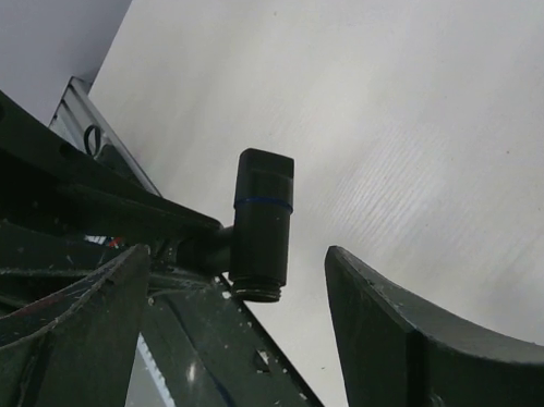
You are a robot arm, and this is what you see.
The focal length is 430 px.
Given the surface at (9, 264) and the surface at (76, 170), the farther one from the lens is the surface at (76, 170).
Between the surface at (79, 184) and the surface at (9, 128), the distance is 0.03m.
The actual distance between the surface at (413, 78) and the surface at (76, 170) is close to 0.23m.
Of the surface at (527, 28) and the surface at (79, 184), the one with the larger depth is the surface at (527, 28).
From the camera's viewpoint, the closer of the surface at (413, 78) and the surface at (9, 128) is the surface at (9, 128).
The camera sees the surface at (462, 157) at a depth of 0.27m.
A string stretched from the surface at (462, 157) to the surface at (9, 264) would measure 0.25m.
